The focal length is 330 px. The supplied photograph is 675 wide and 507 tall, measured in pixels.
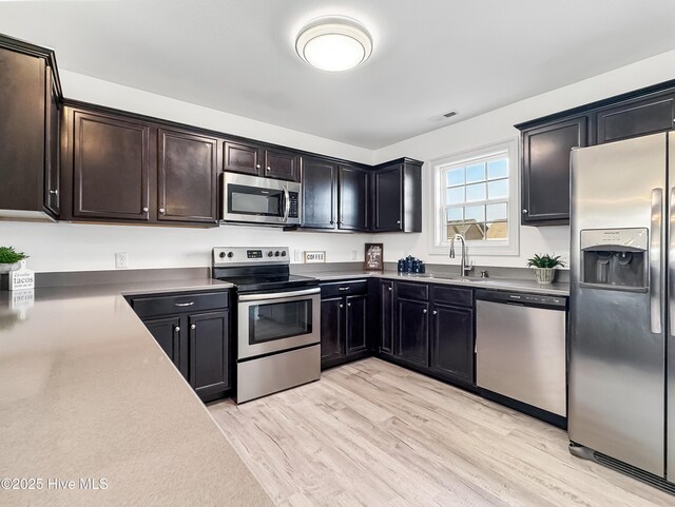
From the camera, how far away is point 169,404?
616 mm

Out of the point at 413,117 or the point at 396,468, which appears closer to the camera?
the point at 396,468

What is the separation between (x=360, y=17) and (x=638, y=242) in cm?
200

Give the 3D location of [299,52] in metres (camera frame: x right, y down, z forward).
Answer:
(-0.25, -1.32, 2.14)

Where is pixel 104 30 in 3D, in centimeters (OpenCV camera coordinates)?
(-144, -138, 202)

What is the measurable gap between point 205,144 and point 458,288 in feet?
8.22

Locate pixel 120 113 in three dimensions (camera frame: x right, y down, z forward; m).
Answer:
(-1.61, -1.04, 2.43)

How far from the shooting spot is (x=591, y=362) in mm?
1929

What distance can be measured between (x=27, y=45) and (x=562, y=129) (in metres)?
3.41

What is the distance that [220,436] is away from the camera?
1.70 ft

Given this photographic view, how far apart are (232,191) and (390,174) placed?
74.1 inches

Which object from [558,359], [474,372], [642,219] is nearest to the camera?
[642,219]

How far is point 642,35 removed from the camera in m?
2.07

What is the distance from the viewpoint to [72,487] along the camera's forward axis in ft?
1.29

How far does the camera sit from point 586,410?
1.94m

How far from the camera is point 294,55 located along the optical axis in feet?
7.42

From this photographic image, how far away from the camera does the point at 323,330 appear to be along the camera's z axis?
10.6 feet

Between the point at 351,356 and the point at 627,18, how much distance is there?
3308mm

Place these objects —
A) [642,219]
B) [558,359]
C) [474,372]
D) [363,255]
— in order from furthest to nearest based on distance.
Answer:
[363,255], [474,372], [558,359], [642,219]

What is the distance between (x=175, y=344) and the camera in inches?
93.7

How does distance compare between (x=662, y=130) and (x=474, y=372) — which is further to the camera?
(x=474, y=372)

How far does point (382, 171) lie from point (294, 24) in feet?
7.17

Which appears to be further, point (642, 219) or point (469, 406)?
point (469, 406)
